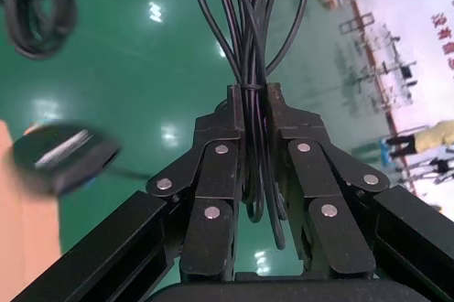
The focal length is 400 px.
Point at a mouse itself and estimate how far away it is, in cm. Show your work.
Position in the image: (63, 153)
Opposite edges: (50, 124), (81, 186)
Span in the image = √((81 − 50)² + (186 − 124)²) = 69 px
Real span ≈ 10.3 cm
Distance = focal length × real span ÷ span in the image = 400 × 10.3 ÷ 69 = 59.7 cm
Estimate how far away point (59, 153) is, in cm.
57.9
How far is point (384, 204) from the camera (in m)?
0.091
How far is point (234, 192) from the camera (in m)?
0.096
